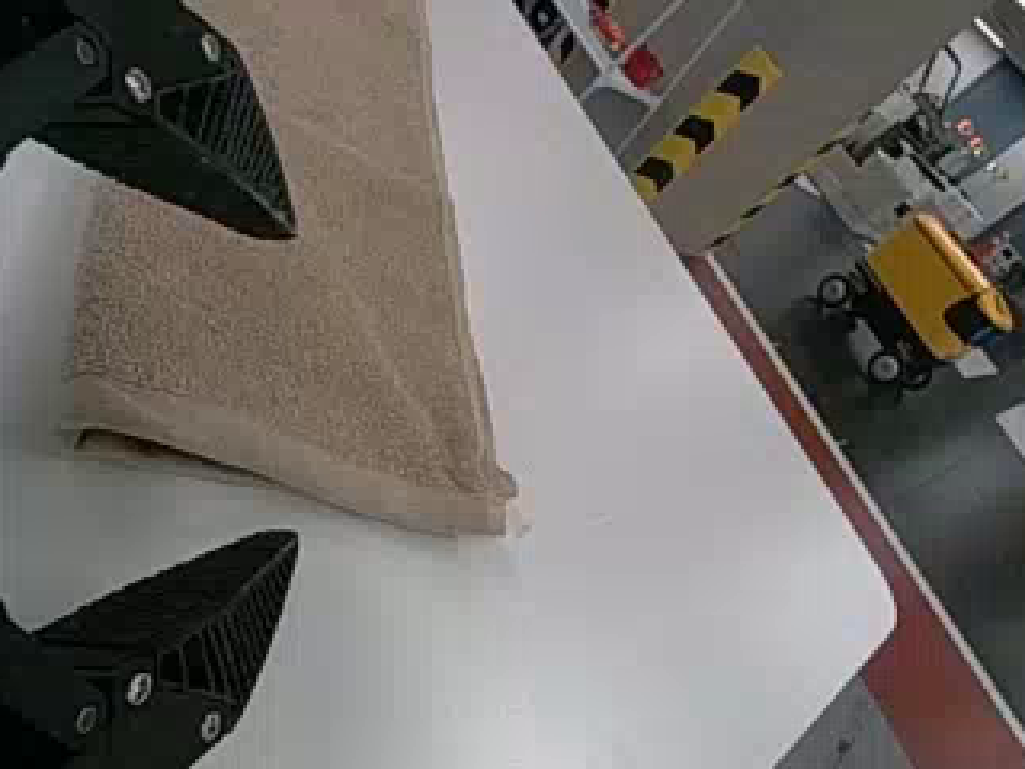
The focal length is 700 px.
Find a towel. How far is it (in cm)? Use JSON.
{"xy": [277, 366], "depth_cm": 25.2}
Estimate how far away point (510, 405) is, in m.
0.342
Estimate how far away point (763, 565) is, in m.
0.410
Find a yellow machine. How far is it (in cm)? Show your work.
Location: (917, 293)
Opposite edges: (878, 249), (951, 361)
Size in pixels = √((951 − 878)² + (361 − 249)²) = 134 px
Real size ≈ 72.3 cm
Depth = focal length × real size ÷ size in pixels = 700 × 72.3 ÷ 134 = 377.7 cm
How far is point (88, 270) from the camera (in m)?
0.227
